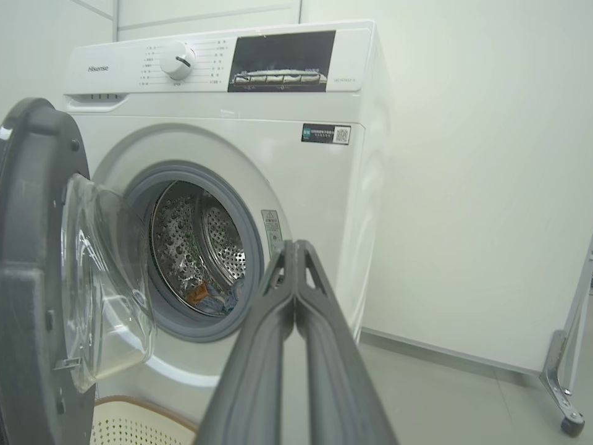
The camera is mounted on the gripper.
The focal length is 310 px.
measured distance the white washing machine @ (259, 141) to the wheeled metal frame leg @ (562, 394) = 1.06 m
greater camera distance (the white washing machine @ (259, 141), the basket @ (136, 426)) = the basket
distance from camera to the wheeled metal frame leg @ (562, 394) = 0.84 m
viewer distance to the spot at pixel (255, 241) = 0.44 m
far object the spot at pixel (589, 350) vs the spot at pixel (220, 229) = the spot at pixel (589, 350)
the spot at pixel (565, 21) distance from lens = 0.72 m
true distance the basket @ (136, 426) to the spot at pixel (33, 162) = 0.56 m
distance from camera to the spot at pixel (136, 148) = 0.48 m
